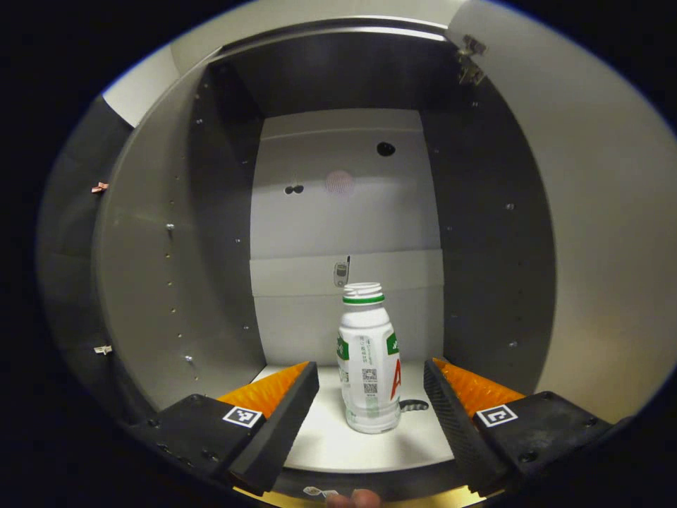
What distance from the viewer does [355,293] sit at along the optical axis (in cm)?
20.8

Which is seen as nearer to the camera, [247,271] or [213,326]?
[213,326]

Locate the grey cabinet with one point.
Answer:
[153, 269]

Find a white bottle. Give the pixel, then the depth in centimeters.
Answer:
(369,374), 18.2 centimeters

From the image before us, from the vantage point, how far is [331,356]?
38.7cm

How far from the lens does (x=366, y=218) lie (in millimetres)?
402

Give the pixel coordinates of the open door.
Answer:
(618, 233)

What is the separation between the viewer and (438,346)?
377 millimetres

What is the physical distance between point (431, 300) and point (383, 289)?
9.5 cm

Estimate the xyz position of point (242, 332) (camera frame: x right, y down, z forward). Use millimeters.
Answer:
(-166, 148, 337)

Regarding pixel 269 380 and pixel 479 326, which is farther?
pixel 479 326

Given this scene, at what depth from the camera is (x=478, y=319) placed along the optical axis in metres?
0.249

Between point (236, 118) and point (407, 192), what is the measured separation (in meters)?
0.369

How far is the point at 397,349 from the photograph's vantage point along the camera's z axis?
19.8 centimetres

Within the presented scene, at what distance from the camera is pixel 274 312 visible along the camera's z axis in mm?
392

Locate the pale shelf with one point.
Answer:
[371,447]

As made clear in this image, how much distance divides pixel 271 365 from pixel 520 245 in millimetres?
469

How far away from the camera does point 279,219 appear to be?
16.01 inches

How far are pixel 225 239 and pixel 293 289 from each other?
0.505 ft

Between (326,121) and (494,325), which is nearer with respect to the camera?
(494,325)

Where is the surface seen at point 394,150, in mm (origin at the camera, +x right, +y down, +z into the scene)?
(110, -245, 414)
